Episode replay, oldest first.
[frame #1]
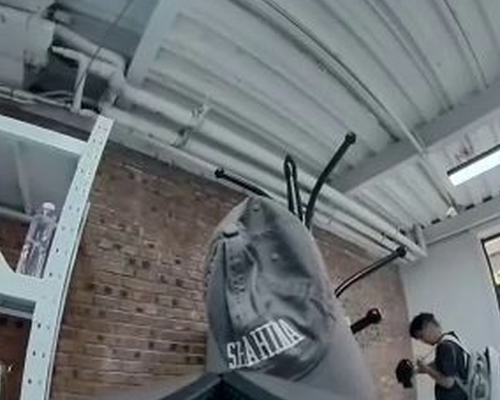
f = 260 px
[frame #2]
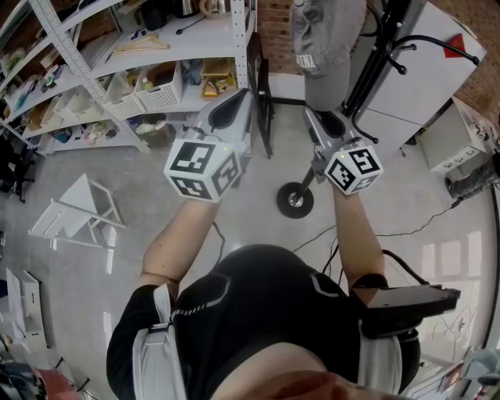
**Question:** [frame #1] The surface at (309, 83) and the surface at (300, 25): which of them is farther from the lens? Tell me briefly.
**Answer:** The surface at (309, 83), by depth.

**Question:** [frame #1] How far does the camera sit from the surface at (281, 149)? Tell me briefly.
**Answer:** About 215 centimetres.

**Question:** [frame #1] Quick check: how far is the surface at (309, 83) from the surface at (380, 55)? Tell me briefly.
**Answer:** ~47 centimetres

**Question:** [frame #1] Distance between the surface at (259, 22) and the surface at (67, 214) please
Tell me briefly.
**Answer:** ~136 centimetres

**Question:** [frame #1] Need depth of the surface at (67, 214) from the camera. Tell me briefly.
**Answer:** About 56 centimetres from the camera.

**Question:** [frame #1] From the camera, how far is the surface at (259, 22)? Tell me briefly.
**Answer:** Roughly 134 centimetres from the viewpoint.

